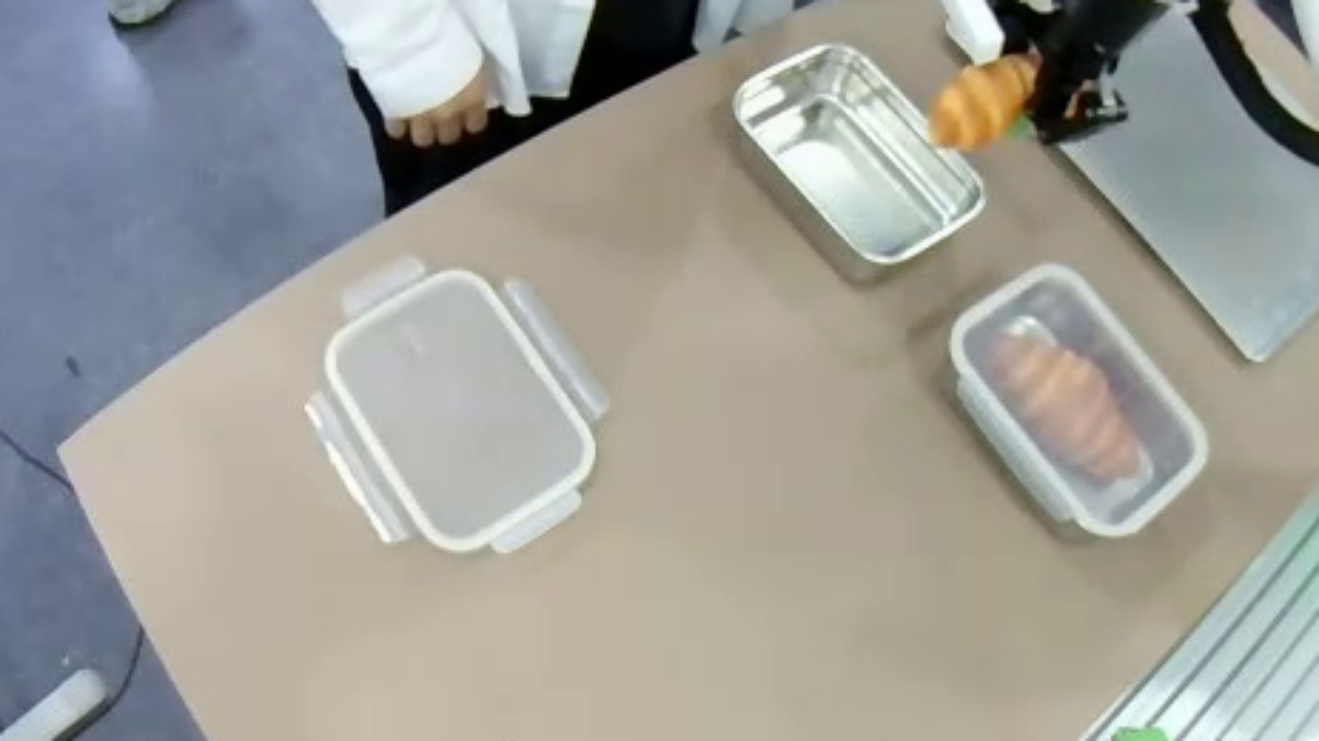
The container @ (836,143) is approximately 188 mm in width.
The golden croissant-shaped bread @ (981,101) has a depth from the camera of 619 mm.
